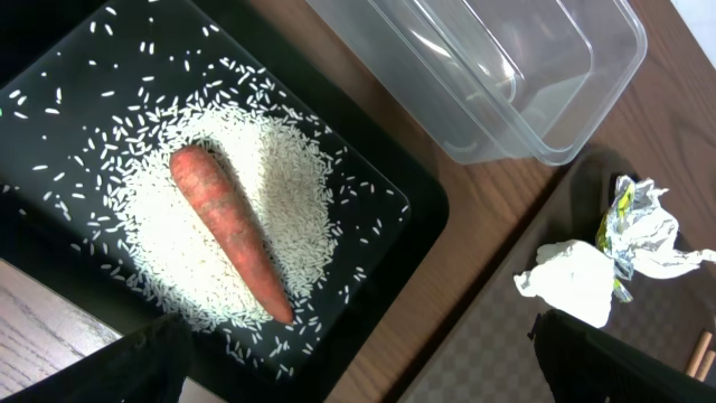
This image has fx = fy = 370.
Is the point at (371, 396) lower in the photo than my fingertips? yes
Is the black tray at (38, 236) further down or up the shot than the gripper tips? up
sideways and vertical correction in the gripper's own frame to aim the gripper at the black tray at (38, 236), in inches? left by 7.3 inches and down by 1.5 inches
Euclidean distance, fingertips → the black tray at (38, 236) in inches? ~8.6 inches
